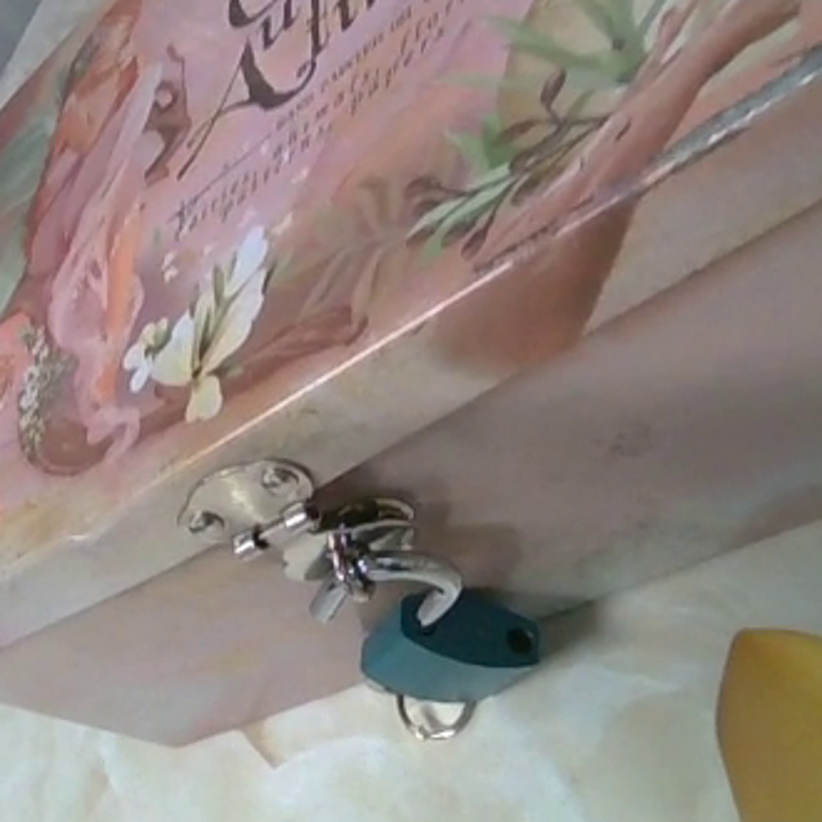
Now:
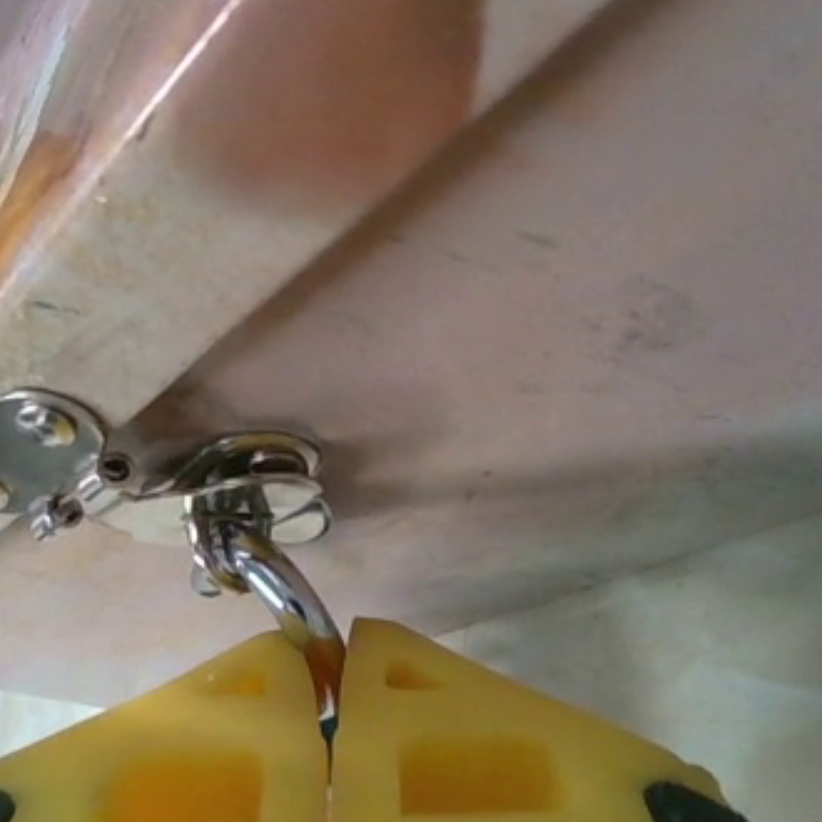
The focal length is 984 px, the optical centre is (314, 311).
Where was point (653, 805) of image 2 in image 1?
on the gripper
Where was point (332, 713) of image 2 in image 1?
moved
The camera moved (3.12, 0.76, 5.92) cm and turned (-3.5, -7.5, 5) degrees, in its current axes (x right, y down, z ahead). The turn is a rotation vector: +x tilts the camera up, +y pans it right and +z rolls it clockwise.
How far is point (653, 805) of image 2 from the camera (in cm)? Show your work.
In image 1: it moves with the camera, so can't triangulate
Depth: about 6.1 cm
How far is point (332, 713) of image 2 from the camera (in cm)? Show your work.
In image 1: it moved, so can't triangulate
Depth: about 7.5 cm
